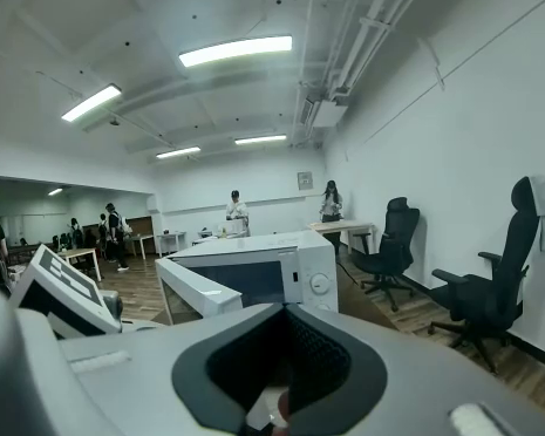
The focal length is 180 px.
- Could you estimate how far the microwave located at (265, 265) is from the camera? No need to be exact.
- around 42 cm
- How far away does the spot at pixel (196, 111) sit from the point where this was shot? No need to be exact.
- around 349 cm
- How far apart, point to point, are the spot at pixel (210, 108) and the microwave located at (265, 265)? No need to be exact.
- around 415 cm
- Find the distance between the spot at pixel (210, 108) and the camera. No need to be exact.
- around 345 cm
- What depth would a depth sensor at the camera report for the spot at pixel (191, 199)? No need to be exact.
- around 539 cm
